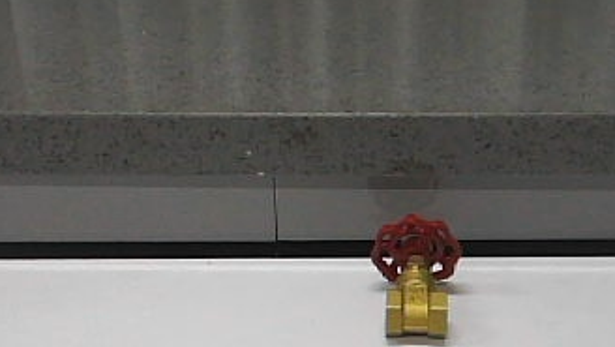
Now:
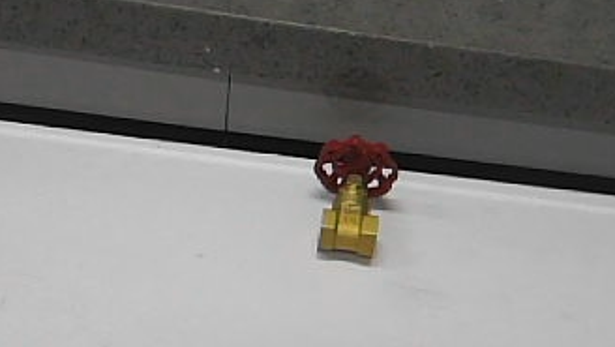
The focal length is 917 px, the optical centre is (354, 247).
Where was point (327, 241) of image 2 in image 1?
[394, 324]
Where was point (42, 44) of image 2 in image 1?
[85, 172]
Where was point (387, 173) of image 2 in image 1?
[448, 247]
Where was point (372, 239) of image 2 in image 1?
[442, 315]
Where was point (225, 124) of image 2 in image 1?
[276, 234]
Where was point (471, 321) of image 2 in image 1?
out of view
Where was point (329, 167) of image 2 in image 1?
[388, 257]
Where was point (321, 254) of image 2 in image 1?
[390, 340]
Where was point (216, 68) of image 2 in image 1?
[260, 172]
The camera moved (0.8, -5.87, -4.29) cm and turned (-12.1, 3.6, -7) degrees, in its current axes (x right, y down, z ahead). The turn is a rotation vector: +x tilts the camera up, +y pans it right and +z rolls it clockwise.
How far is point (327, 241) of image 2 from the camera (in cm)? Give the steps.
In image 1: (394, 324)
Lens distortion: small
With the camera's turn undone = (394, 324) rotated by (12.1, -3.6, 7) degrees = (339, 131)
Disparity in y = 131 - 241 = -110 px
Pixels from centre = 131 - 247 = -116 px
Depth = (focal length × move down - pixels from centre × move ahead) / disparity = (917 × (-5.87) - (-116) × (-4.29)) / (-110) = (-5382.79 - 497.64) / (-110) = -5880.43 / (-110) = 53.5 cm
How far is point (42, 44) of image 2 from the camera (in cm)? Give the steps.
In image 1: (85, 172)
Lens distortion: small
With the camera's turn undone = (85, 172) rotated by (12.1, -3.6, 7) degrees = (32, -72)
Disparity in y = -72 - 44 = -116 px
Pixels from centre = -72 - 247 = -319 px
Depth = (focal length × move down - pixels from centre × move ahead) / disparity = (917 × (-5.87) - (-319) × (-4.29)) / (-116) = (-5382.79 - 1368.51) / (-116) = -6751.3 / (-116) = 58.2 cm
